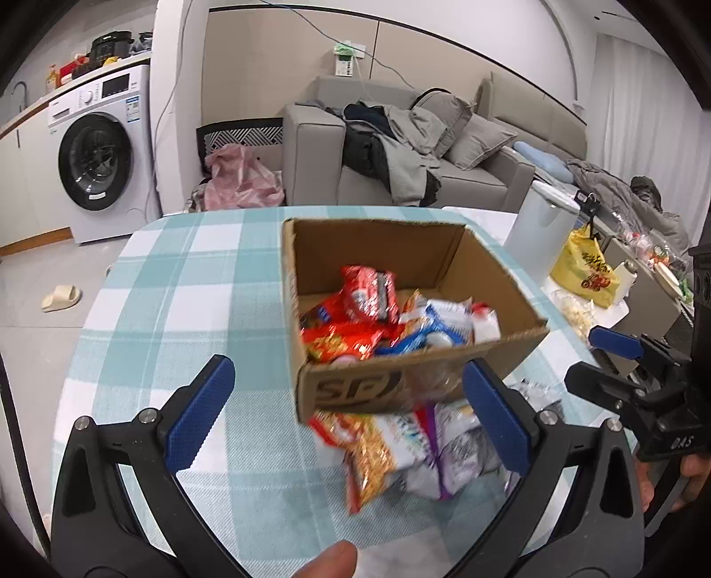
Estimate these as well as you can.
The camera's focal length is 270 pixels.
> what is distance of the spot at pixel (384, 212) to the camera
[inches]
26.2
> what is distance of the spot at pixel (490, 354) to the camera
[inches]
8.5
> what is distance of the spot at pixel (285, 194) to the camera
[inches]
64.9
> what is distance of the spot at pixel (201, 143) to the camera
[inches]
66.8
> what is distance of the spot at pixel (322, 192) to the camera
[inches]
53.7
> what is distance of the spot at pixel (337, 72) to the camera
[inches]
62.9
